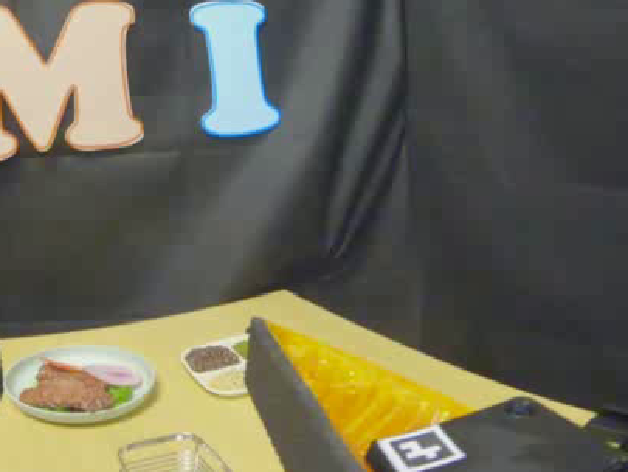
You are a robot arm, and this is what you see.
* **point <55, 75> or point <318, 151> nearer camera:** point <55, 75>
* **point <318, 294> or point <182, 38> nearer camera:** point <182, 38>
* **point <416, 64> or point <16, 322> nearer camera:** point <16, 322>
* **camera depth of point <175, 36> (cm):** 85.4
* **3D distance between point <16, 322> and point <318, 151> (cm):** 70.2
